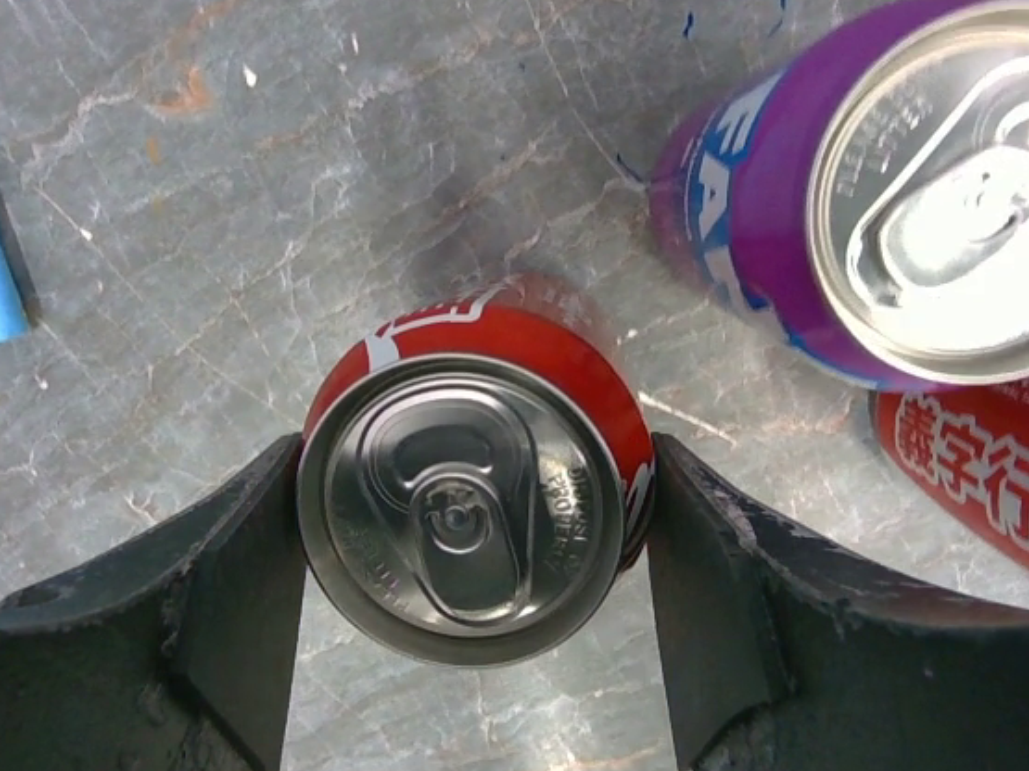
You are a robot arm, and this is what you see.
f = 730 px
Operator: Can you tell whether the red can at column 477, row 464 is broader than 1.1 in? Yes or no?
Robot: Yes
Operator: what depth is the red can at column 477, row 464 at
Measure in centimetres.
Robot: 11.4 cm
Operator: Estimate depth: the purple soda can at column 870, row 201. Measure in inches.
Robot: 4.1 in
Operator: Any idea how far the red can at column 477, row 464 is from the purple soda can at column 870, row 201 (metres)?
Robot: 0.071 m
